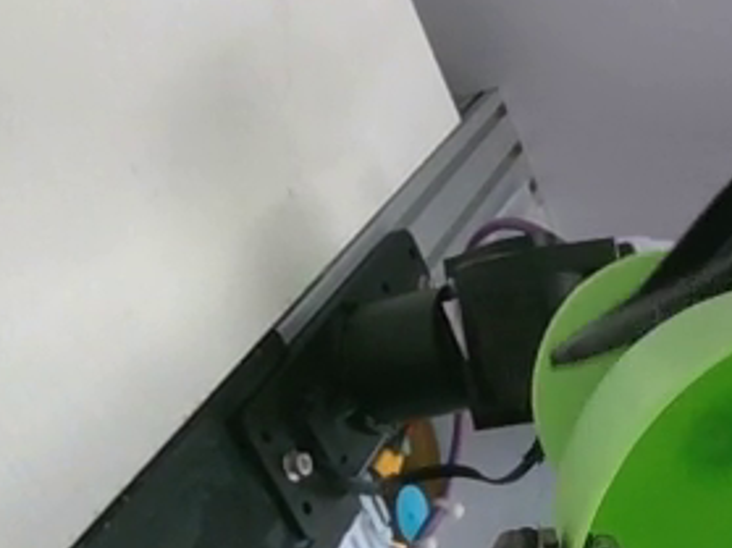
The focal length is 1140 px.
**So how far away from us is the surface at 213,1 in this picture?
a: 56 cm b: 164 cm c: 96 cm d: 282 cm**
a

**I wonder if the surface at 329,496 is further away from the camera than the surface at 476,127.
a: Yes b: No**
b

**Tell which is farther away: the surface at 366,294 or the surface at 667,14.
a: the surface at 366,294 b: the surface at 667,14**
b

